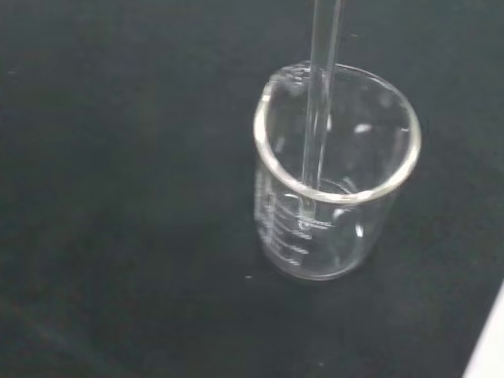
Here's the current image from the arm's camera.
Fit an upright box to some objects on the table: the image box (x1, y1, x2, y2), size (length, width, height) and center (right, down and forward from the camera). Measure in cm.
- clear glass beaker: [254, 62, 421, 280]; [6.7, 6.7, 9.8]; [3.4, -0.3, 30.0] cm

